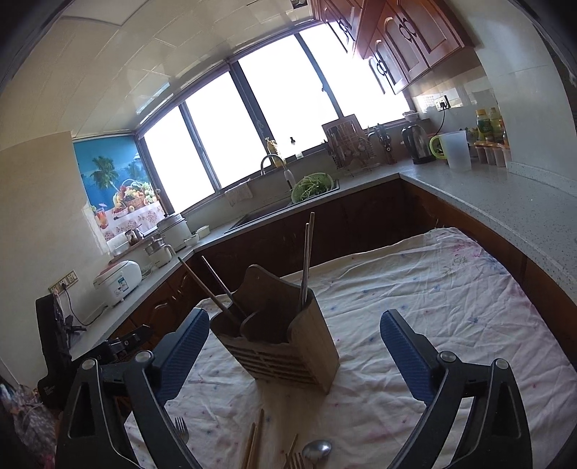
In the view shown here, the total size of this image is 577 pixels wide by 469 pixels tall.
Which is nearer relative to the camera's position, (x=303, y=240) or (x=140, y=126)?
(x=303, y=240)

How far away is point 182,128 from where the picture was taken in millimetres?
1851

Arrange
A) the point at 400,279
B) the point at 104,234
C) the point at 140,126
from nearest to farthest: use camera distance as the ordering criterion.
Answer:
the point at 400,279, the point at 104,234, the point at 140,126

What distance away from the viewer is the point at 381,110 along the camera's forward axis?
1.505 m

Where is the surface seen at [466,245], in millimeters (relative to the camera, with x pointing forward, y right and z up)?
(380, 380, 6)

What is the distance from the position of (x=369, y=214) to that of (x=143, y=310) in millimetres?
1358

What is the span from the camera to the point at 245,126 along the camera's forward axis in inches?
70.40

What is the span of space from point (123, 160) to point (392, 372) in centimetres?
259.2

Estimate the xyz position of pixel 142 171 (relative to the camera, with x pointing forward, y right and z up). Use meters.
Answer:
(1.925, -1.643, 0.830)

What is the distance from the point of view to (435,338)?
25.4cm

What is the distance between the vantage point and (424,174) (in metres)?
0.825

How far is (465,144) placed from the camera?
614mm

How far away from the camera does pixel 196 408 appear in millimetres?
295

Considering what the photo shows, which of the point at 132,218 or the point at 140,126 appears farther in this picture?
the point at 140,126

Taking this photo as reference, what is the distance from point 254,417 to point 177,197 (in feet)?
7.910

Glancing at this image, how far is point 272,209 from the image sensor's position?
165.2cm

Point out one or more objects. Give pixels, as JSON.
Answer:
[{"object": "spoon", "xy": [316, 450]}, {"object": "fork", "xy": [180, 429]}]

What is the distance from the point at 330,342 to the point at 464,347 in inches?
7.70
